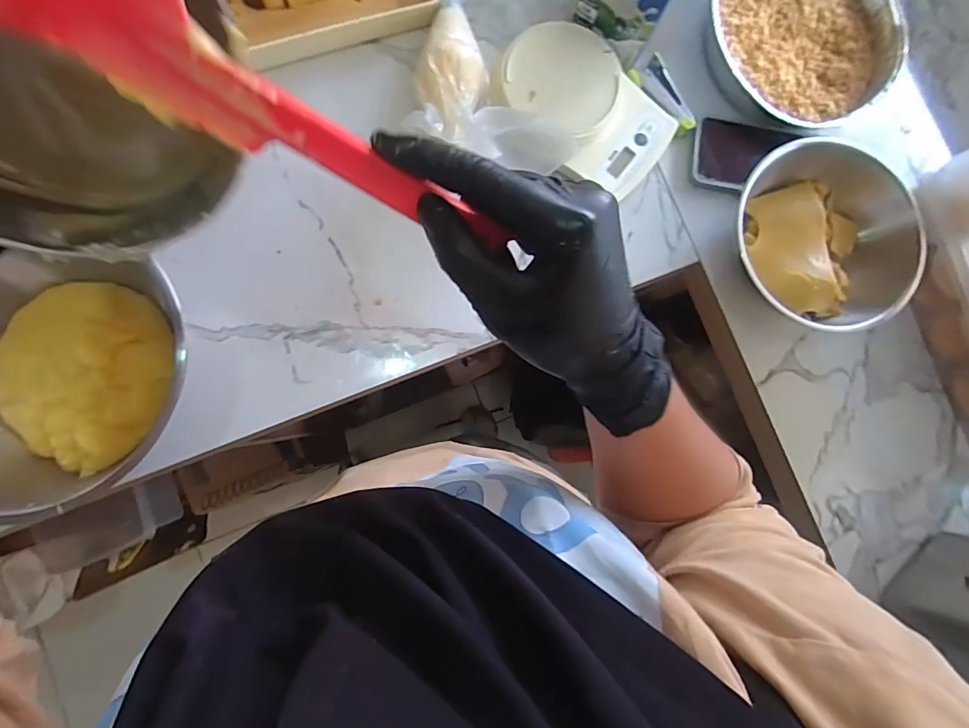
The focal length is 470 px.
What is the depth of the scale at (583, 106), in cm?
49.8
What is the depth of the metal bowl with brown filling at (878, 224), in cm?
48.9
